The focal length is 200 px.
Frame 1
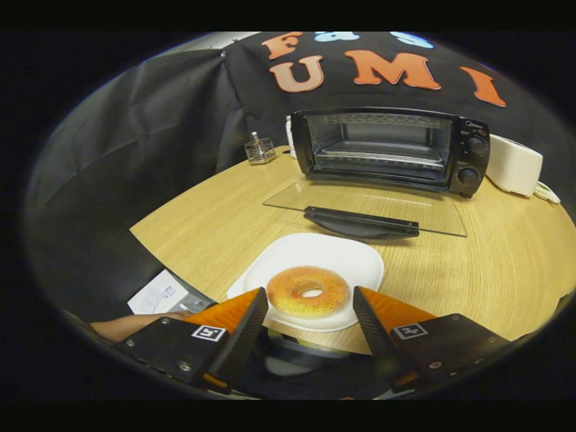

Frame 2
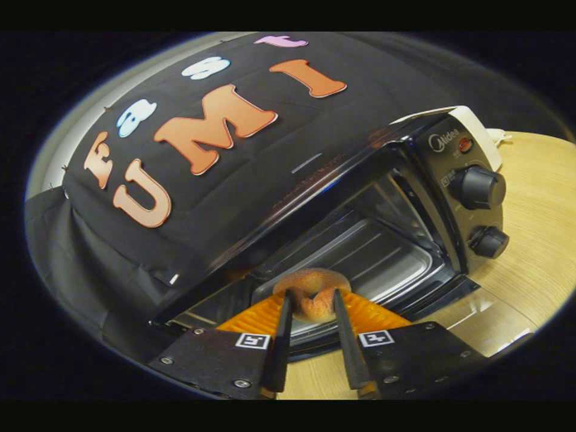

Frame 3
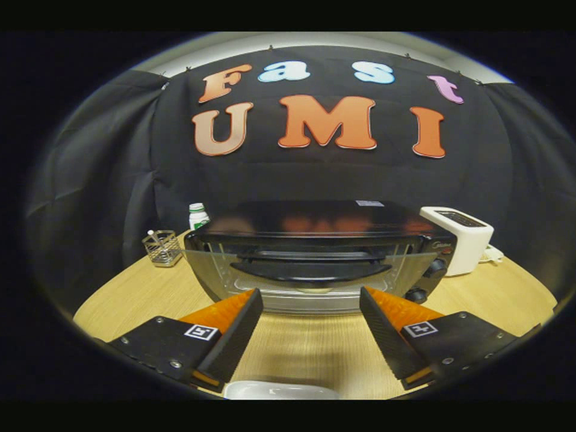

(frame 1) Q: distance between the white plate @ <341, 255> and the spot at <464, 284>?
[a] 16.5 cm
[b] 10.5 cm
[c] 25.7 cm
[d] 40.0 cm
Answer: [a] 16.5 cm
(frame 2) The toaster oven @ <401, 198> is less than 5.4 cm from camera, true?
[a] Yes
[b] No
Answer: [b] No
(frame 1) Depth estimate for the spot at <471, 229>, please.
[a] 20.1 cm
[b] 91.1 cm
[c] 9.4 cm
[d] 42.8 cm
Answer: [a] 20.1 cm
